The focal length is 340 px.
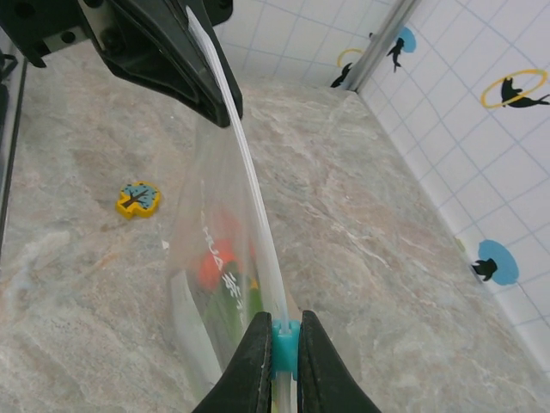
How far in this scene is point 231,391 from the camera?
0.184 ft

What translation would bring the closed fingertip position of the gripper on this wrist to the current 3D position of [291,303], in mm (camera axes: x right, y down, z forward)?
(15, 90, 343)

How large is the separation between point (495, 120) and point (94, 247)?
0.696 m

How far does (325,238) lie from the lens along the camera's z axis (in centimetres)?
53.0

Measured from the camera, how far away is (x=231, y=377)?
60mm

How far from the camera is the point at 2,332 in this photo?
0.304 metres

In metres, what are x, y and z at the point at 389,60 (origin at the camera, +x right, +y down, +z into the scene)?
(0.281, -0.369, 0.843)

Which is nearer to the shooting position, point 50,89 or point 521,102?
point 50,89

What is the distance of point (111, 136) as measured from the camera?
0.488 meters

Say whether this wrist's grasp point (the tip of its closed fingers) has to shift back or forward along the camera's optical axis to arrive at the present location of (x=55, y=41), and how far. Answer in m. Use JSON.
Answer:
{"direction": "forward", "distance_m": 0.051}

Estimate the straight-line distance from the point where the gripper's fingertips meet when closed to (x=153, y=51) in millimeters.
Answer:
126

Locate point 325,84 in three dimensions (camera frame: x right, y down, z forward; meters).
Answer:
(0.129, -0.336, 0.923)

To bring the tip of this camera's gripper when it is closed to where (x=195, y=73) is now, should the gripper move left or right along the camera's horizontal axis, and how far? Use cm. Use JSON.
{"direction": "left", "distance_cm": 2.9}

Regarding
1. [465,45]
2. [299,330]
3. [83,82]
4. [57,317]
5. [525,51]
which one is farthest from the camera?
[465,45]

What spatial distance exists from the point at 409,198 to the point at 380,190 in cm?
7.3

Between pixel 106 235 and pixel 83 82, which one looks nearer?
pixel 106 235

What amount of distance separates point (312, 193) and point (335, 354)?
519 mm

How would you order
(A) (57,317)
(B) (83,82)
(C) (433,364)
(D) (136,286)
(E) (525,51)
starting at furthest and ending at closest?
(E) (525,51)
(B) (83,82)
(C) (433,364)
(D) (136,286)
(A) (57,317)

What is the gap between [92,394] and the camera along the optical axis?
30.2cm

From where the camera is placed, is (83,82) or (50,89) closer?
(50,89)

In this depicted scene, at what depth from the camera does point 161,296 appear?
37.8 centimetres

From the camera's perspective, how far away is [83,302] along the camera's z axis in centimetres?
34.4

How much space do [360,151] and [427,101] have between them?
0.650 feet

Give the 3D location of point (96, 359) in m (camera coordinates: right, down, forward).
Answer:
(-0.174, 0.146, 0.319)

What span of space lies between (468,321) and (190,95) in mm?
586

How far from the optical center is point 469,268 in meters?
0.652

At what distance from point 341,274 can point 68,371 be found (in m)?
0.351
